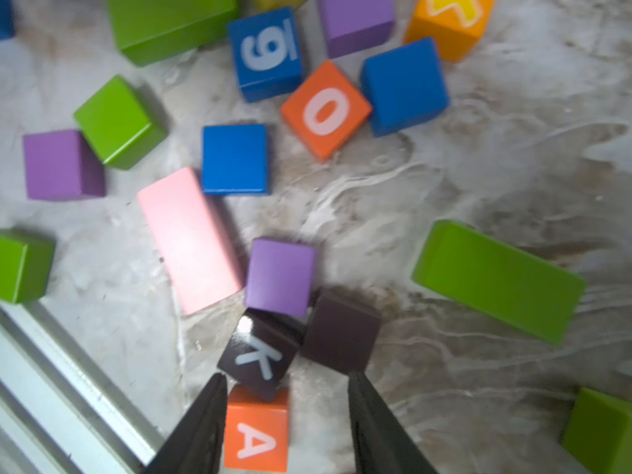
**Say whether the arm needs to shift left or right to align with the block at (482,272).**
right

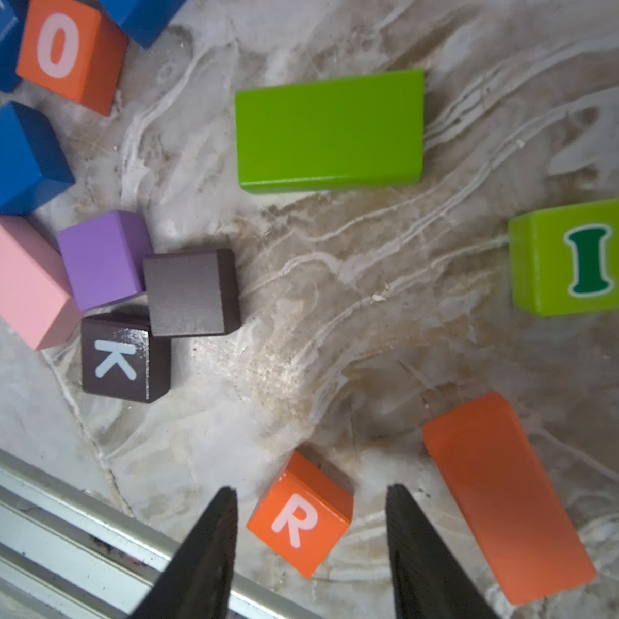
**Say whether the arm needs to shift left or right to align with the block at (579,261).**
right

